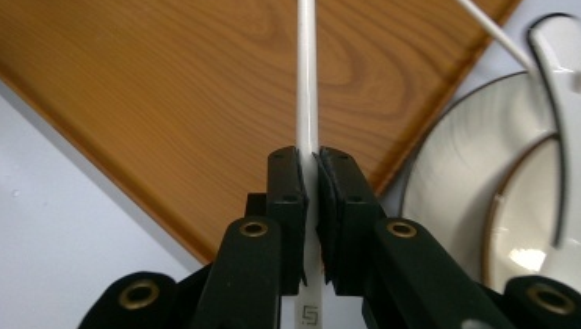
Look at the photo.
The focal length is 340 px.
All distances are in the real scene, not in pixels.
[INFO] the spot at (392, 198)–the spot at (453, 110) distance: 0.05 m.
[INFO] depth of the spot at (102, 237): 0.16 m.
[INFO] the spot at (204, 132) camera distance: 0.18 m.
[INFO] camera depth of the spot at (453, 110): 0.16 m.
